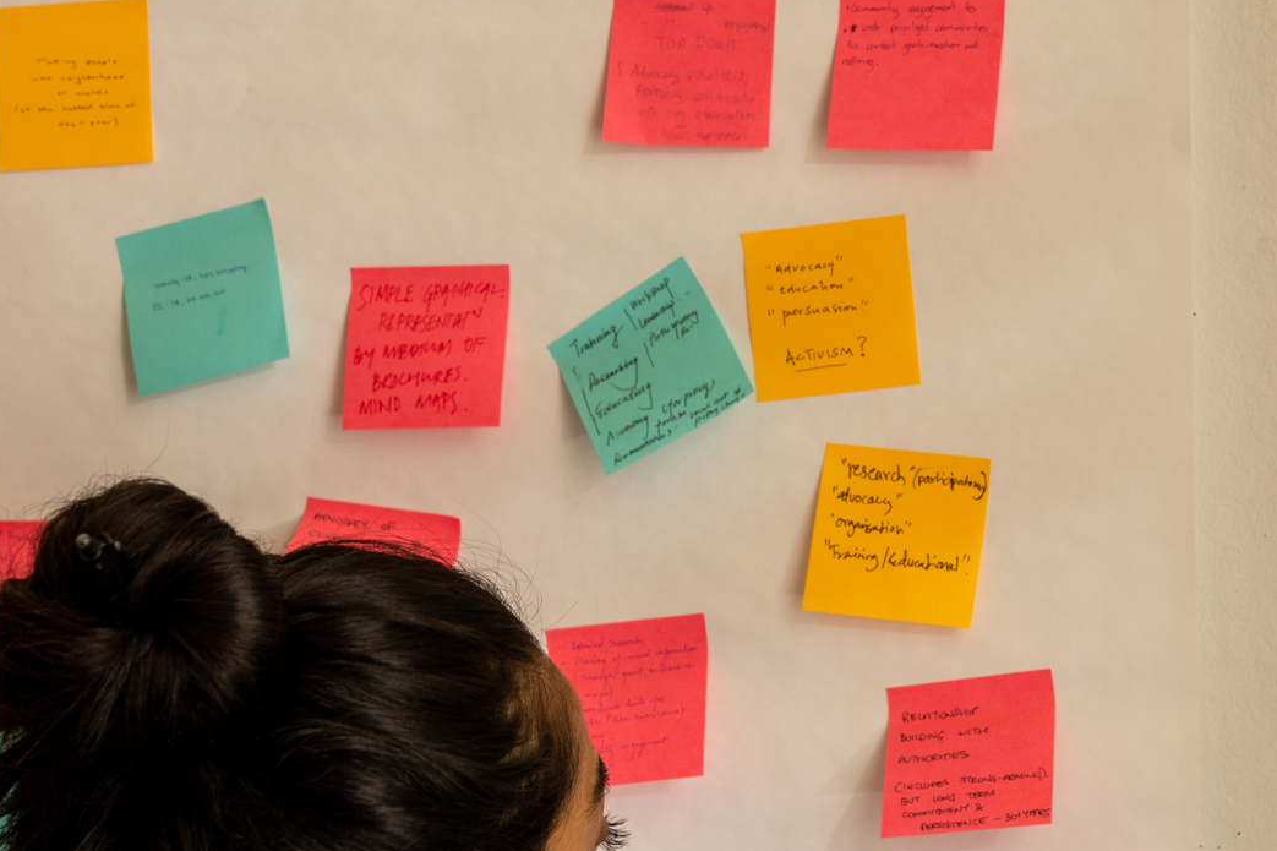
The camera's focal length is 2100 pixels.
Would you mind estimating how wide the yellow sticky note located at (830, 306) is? ~80 mm.
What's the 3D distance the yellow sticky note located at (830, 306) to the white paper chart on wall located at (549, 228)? ~133 mm.
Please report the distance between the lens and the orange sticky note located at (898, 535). ~949 mm.
